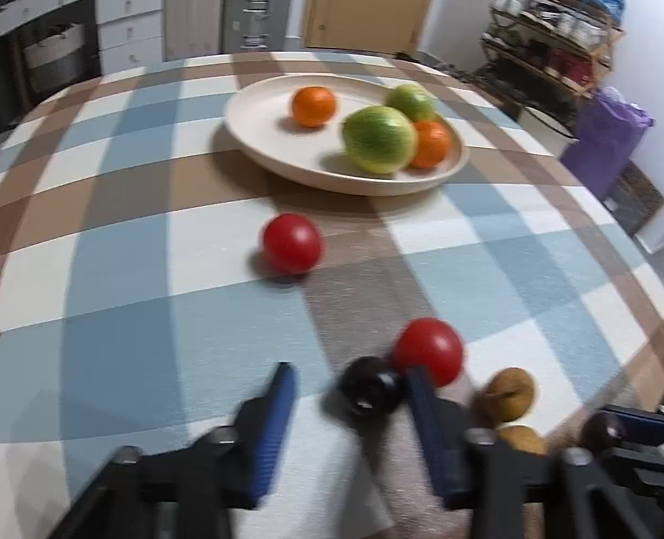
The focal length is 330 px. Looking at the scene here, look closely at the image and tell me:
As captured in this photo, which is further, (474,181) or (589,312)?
(474,181)

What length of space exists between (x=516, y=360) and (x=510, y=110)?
1.620 metres

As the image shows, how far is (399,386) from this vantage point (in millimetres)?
119

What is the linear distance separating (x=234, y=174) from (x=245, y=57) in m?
0.319

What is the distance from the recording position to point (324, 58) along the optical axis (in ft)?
1.455

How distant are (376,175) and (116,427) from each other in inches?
8.68

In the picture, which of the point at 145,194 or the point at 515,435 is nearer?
the point at 515,435

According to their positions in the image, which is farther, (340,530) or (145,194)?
(145,194)

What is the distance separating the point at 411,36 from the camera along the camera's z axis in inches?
81.36

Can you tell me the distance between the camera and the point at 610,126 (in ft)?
2.817

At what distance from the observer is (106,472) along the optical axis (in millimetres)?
56

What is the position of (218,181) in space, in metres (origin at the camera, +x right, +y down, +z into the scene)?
(-0.078, -0.060, 0.213)

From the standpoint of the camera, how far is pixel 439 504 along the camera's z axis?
107 millimetres

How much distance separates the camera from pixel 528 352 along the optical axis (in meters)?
0.161

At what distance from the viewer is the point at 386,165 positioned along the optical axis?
0.215 m

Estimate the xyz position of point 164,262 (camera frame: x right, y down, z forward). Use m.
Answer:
(-0.091, -0.005, 0.164)

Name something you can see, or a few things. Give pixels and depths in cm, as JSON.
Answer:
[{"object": "checked tablecloth", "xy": [90, 272], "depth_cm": 15.1}, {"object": "red tomato", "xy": [431, 351], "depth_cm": 12.3}, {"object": "wide cream plate", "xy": [252, 126], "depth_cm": 24.8}, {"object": "dark round fruit", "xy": [371, 394], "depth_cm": 11.7}]

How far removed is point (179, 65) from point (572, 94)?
58.01 inches
